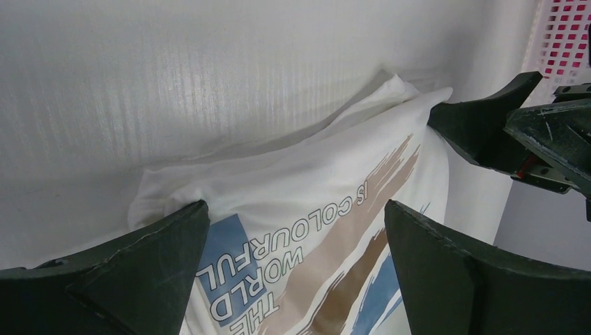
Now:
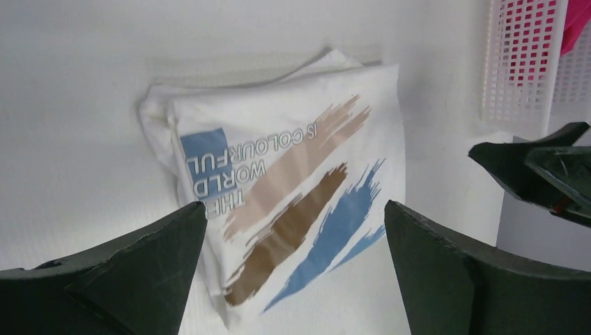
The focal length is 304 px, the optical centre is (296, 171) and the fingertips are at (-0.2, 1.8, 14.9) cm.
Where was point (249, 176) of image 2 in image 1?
[281, 270]
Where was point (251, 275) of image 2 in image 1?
out of view
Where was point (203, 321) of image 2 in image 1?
out of view
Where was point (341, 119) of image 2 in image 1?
[393, 168]
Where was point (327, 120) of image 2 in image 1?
[379, 174]
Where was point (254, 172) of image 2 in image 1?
[288, 263]
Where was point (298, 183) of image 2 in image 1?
[341, 260]
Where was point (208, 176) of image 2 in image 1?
[230, 288]
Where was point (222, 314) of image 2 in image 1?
out of view
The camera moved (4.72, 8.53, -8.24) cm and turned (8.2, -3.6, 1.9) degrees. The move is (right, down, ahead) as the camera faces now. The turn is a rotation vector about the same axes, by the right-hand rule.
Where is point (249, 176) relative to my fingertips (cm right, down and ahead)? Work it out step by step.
In image 1: (281, 270)
Lens distortion: small
Without the rotation = (281, 270) rotated by (-8.2, 3.6, -1.9) degrees = (304, 321)
Parallax in y = 321 - 176 = 145 px
Pixels from centre = 321 - 171 = 150 px
Depth = (focal length · move down - pixels from centre · move ahead) / parallax = (304 · 8.53 - 150 · (-8.24)) / 145 = (2593.12 - (-1236)) / 145 = 3829.12 / 145 = 26.4 cm
Right of the camera = (x - centre x) · depth / focal length = (249 - 296) · 26.4 / 304 = -4.1 cm
Down from the camera = (y - centre y) · depth / focal length = (176 - 171) · 26.4 / 304 = 0.4 cm
From the fingertips = (right, down, depth) - fingertips = (-4.1, 0.4, 26.4) - (-0.2, 1.8, 14.9) = (-3.9, -1.4, 11.5) cm
Between the fingers? no
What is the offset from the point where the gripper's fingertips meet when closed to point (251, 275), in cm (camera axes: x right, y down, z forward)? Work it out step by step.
In image 1: out of view, so can't triangulate
Depth ≈ 27.1 cm
Right of the camera = (x - centre x) · depth / focal length = (251 - 296) · 27.1 / 304 = -4.0 cm
Down from the camera = (y - centre y) · depth / focal length = (275 - 171) · 27.1 / 304 = 9.3 cm
From the fingertips = (right, down, depth) - fingertips = (-4.0, 9.3, 27.1) - (-0.2, 1.8, 14.9) = (-3.8, 7.5, 12.2) cm
Between the fingers? no
